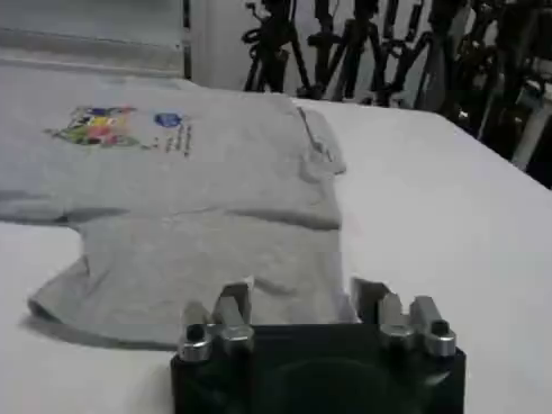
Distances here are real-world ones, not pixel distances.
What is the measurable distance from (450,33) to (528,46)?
268mm

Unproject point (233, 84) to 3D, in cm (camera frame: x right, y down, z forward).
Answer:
(-16.9, -48.8, 151.4)

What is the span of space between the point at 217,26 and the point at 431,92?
812mm

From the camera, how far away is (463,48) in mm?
1183

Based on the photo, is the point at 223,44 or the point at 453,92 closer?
the point at 453,92

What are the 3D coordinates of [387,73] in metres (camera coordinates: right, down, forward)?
(0.393, -0.469, 1.299)

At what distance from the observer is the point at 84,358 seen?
0.17 m

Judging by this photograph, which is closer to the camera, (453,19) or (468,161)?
(468,161)

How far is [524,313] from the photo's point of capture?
0.22 metres

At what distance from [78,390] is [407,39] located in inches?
55.58

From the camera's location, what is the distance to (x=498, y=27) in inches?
46.76

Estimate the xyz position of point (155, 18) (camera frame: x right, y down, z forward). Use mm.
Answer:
(-388, -609, 1235)

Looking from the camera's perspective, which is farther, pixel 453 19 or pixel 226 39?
pixel 226 39

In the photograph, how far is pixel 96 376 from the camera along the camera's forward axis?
16.8 centimetres

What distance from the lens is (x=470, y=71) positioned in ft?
3.92

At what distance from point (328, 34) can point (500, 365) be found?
3.603 feet

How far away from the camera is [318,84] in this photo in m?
1.19

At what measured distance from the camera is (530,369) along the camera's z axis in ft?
0.61

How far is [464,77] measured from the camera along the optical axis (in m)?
1.20

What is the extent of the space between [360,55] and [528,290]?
1.10m

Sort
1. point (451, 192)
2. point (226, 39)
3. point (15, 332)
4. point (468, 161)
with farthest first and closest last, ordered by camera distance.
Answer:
point (226, 39) → point (468, 161) → point (451, 192) → point (15, 332)

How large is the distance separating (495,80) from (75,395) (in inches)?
56.82

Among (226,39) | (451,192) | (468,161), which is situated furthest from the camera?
(226,39)
